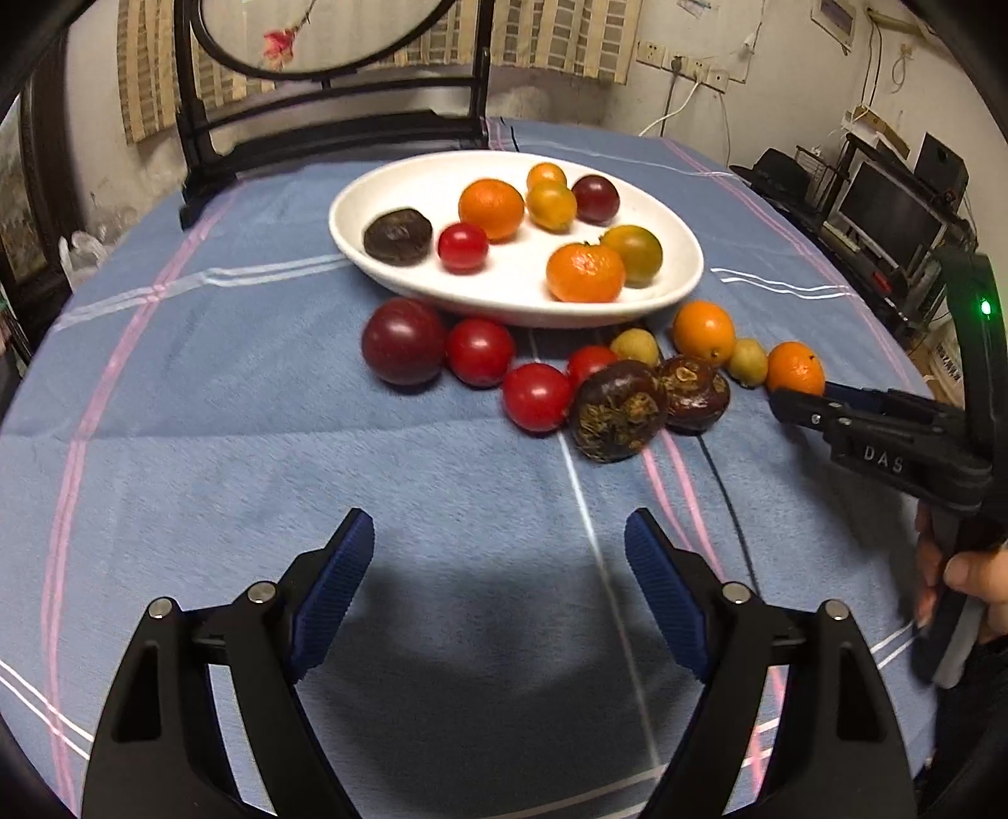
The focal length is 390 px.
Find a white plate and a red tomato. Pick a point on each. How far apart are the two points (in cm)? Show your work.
White plate: at (495, 300), depth ~ 16.0 cm
Red tomato: at (481, 348), depth ~ 16.7 cm
Gap across the image ~ 2.1 cm
Depth gap = 16.7 - 16.0 = 0.7 cm
Straight-line distance = sqrt(gap across the image**2 + depth gap**2) = sqrt(2.1**2 + 0.7**2) = 2.2 cm
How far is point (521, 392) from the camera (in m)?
0.16
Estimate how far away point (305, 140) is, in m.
0.32
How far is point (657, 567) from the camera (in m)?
0.09
